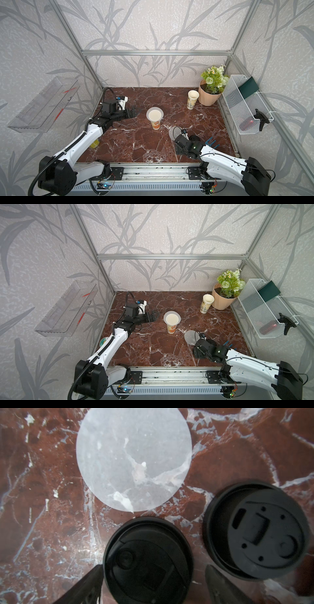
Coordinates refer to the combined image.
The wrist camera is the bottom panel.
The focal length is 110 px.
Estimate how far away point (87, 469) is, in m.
0.12
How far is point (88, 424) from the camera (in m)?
0.12
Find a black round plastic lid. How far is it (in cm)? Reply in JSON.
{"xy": [147, 557], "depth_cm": 10.0}
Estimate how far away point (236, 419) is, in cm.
11.4
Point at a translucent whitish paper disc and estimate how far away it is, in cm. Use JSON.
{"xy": [134, 459], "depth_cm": 11.7}
